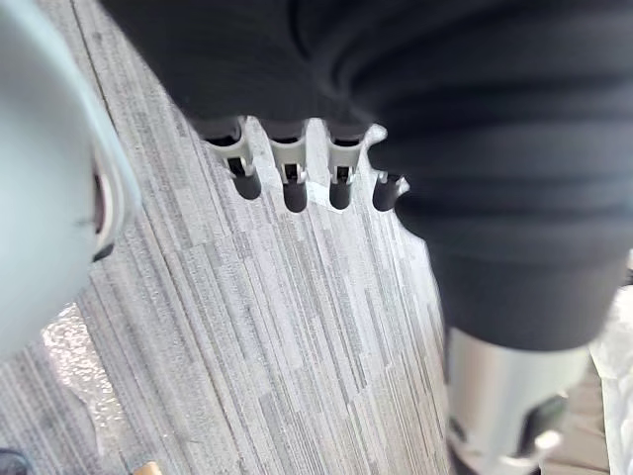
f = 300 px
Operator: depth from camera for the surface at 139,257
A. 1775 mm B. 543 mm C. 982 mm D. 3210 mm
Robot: B
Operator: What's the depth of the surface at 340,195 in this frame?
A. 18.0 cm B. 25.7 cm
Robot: A
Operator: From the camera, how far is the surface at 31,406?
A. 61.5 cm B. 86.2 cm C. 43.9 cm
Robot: C
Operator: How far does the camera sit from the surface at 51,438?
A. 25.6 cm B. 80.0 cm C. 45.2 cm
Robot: C
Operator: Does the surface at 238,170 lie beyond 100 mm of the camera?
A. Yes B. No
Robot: A
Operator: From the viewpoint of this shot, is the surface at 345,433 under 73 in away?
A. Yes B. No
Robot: A
